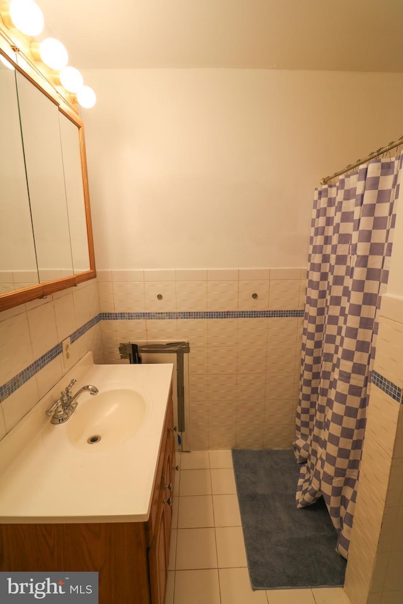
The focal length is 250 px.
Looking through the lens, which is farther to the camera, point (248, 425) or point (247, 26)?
point (248, 425)

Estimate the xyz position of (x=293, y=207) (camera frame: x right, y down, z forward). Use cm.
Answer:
(60, -62, 162)

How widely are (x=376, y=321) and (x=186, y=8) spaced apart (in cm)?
163

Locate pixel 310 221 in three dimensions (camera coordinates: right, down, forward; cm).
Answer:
(72, -54, 164)

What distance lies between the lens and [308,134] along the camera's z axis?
1.55 m

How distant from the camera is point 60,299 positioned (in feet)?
3.92

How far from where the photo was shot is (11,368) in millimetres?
870

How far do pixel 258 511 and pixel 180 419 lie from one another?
0.73 meters

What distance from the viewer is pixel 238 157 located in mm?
1551

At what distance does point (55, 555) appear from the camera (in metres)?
0.70

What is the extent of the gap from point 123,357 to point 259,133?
172 centimetres

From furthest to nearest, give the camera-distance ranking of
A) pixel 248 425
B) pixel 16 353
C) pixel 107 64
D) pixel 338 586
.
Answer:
1. pixel 248 425
2. pixel 107 64
3. pixel 338 586
4. pixel 16 353

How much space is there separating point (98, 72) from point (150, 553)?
223 centimetres

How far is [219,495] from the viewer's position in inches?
62.6

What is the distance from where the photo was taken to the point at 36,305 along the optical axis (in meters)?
1.00

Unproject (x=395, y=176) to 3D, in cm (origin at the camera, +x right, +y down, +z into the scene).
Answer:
(81, -52, 104)

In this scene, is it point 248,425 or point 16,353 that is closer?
point 16,353

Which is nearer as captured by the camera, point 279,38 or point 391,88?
point 279,38

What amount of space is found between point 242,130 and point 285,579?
2.42 meters

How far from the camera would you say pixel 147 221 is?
62.7 inches

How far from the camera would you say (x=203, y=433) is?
1.90 metres

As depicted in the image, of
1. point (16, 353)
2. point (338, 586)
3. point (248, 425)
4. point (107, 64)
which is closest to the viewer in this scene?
point (16, 353)

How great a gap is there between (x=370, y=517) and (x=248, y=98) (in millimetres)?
2199
